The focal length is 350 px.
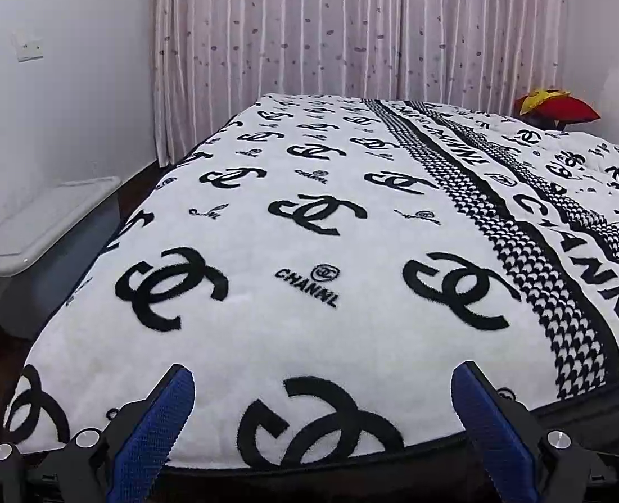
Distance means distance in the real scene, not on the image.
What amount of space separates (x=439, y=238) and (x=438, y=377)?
189mm

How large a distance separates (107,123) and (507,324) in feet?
7.026

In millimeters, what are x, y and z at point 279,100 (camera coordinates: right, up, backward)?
(-129, 635, -1361)

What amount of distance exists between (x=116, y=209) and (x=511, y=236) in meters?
1.318

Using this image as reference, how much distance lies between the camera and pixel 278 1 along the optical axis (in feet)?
6.267

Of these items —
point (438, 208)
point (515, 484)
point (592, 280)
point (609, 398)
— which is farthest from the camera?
point (438, 208)

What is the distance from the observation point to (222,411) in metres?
0.230

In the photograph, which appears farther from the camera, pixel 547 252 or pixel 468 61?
pixel 468 61

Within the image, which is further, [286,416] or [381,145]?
[381,145]

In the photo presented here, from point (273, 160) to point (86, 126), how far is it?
4.976 ft

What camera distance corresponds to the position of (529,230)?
1.352 feet

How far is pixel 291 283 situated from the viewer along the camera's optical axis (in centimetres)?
30.7

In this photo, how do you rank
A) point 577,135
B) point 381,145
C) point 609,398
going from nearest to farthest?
point 609,398, point 381,145, point 577,135

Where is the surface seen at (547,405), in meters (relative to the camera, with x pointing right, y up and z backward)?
(0.206, -0.130, -0.225)

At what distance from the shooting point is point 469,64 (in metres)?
2.037

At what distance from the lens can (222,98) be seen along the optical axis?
227.6 cm

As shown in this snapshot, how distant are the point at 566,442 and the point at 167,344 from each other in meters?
0.272

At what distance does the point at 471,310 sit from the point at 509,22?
266.2cm

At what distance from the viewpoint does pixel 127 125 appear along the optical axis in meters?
1.927

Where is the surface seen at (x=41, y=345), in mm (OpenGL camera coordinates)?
(-262, -85, -253)

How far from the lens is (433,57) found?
80.59 inches

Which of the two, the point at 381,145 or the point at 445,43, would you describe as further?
the point at 445,43

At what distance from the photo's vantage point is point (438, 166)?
2.097ft
